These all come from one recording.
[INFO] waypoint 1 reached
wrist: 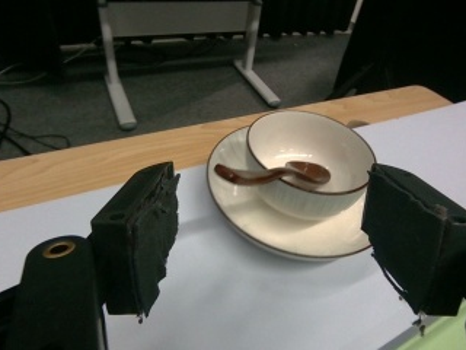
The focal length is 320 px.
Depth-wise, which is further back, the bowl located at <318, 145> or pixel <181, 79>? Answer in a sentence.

Pixel <181, 79> is deeper.

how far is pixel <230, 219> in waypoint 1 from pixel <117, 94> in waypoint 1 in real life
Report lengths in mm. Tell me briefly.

Somewhere around 1415 mm.

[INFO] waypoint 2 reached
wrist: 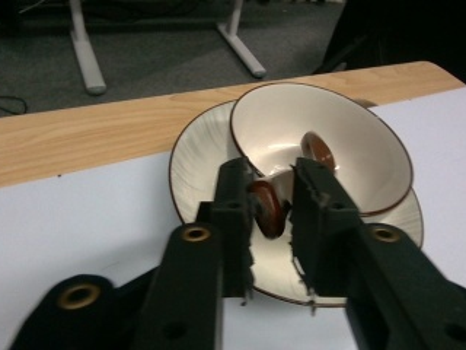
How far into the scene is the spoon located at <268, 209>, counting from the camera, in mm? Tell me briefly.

99 mm.

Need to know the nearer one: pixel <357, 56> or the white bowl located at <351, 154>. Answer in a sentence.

It looks like the white bowl located at <351, 154> is nearer.

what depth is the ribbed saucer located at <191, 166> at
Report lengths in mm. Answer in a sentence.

Its depth is about 225 mm.

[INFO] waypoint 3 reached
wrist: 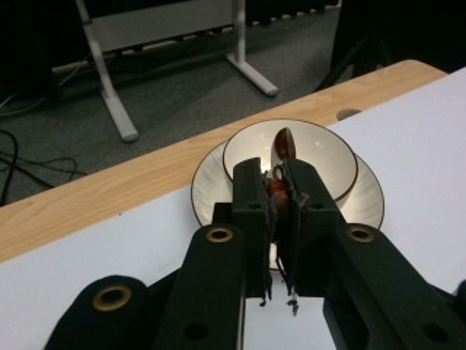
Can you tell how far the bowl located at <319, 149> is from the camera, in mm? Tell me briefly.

Somewhere near 297 mm.

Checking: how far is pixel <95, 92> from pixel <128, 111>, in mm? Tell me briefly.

285 mm

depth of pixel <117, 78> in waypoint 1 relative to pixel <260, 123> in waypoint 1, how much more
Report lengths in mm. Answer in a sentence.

I'd say 1277 mm.

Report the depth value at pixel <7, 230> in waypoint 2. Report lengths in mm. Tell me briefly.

Depth: 193 mm.

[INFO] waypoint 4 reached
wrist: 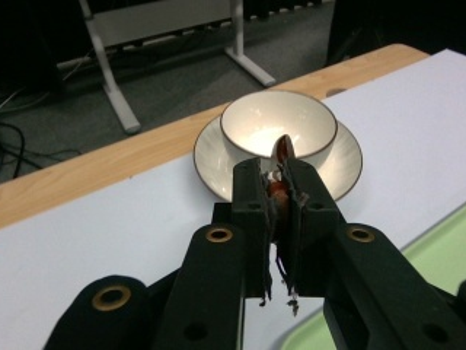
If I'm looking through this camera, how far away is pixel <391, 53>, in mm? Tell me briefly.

Roughly 605 mm.

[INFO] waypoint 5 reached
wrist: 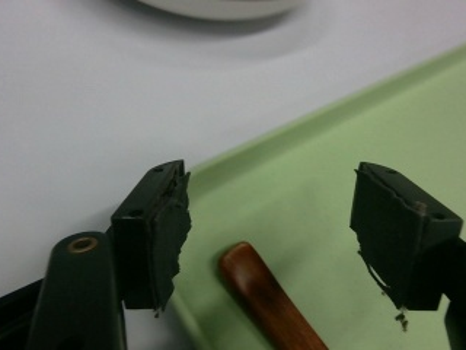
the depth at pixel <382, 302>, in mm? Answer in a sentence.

It's roughly 122 mm from the lens.

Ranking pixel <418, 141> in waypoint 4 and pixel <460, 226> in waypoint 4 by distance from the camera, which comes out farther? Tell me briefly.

Farther: pixel <418, 141> in waypoint 4

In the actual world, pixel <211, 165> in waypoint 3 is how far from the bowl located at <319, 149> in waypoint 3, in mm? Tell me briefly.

Straight line: 111 mm.

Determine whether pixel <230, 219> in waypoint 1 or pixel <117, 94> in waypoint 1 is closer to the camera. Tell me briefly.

Pixel <230, 219> in waypoint 1, by the look of it.

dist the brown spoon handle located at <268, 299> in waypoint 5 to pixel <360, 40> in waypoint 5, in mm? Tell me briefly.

approx 202 mm

